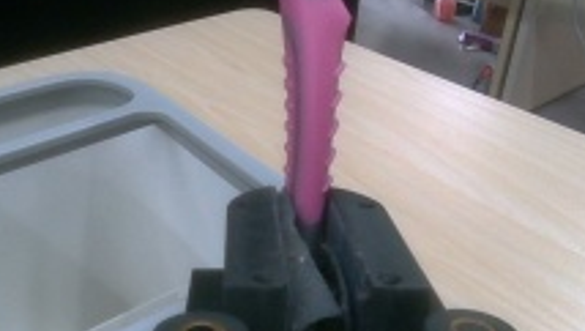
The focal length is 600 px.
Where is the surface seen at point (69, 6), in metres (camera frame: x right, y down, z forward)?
(-0.287, -0.204, 0.753)

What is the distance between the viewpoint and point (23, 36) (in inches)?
28.47

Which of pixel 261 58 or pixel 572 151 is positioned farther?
pixel 261 58

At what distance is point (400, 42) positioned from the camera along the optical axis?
88.03 inches

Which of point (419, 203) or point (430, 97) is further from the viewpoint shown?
point (430, 97)

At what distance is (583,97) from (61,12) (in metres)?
1.605

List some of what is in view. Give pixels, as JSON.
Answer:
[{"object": "pink toothbrush", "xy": [310, 75]}]

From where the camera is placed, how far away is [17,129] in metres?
0.174

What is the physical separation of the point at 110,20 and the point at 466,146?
1.910 feet

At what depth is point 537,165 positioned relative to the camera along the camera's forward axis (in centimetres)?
36.9

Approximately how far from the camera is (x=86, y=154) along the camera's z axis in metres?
0.163

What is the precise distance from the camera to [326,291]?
84mm

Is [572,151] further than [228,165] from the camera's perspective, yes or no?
Yes

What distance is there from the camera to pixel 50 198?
16.5cm

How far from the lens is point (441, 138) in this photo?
393 millimetres

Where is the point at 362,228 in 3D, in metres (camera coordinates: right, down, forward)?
(0.010, 0.009, 0.089)

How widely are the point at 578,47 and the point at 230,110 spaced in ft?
5.306

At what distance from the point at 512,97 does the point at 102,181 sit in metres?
1.648
